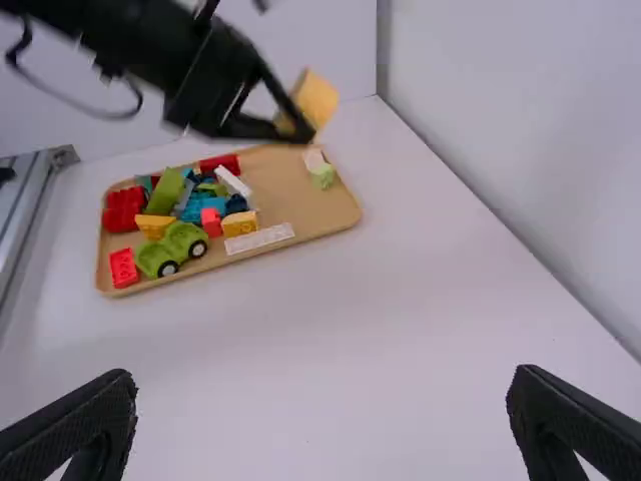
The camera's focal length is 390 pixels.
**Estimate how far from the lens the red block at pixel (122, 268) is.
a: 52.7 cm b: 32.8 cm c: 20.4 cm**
a: 52.7 cm

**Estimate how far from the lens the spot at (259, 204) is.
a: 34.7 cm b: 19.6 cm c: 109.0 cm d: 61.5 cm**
d: 61.5 cm

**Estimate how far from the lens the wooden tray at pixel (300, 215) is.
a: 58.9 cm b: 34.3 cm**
a: 58.9 cm

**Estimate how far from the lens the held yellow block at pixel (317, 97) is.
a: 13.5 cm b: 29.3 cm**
b: 29.3 cm

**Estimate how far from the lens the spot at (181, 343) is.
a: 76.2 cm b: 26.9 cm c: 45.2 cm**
c: 45.2 cm

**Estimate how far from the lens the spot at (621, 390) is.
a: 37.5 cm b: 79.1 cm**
a: 37.5 cm

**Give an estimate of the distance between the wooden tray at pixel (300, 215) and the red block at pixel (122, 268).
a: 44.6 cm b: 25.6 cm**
b: 25.6 cm

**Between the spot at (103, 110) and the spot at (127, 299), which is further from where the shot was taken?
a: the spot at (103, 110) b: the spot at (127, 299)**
a: the spot at (103, 110)

